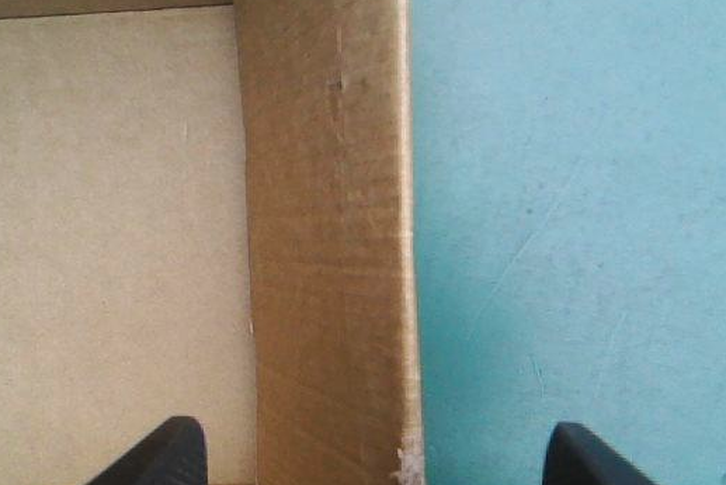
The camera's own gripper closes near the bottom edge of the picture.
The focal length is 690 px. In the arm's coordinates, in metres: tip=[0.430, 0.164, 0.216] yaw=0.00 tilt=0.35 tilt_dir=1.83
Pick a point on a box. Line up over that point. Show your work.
Box: at (117, 283)
Spot straight below the gripper: (382, 436)
Error right in the image ≈ -0.105 m
Error up in the image ≈ 0.029 m
Image right, in the arm's axes = (cos(yaw), sin(yaw)) = (cos(0.00), sin(0.00)) = (1.000, 0.000)
Image up, in the arm's axes = (-sin(yaw), cos(yaw)) = (0.000, 1.000)
Move = error right × image right + error up × image up = -0.105 × (1.000, 0.000) + 0.029 × (0.000, 1.000) = (-0.105, 0.029) m
New position = tip + move = (0.430, 0.164) + (-0.105, 0.029) = (0.325, 0.193) m
Length of the move = √((-0.105)² + 0.029²) = 0.109 m
Lined up already (within 0.02 m)? 0.109 ≥ 0.02, so no
